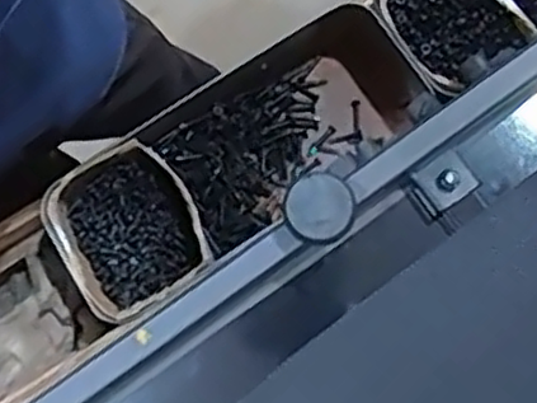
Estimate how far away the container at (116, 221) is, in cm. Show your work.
Edge pixels: (81, 165), (160, 296)
Actual span ≈ 12.4 cm
Apparent span = √((160 - 81)² + (296 - 165)²) = 153 px
Focal length ≈ 840 px
Depth = focal length · actual span / apparent span = 840 · 12.4 / 153 = 68.1 cm
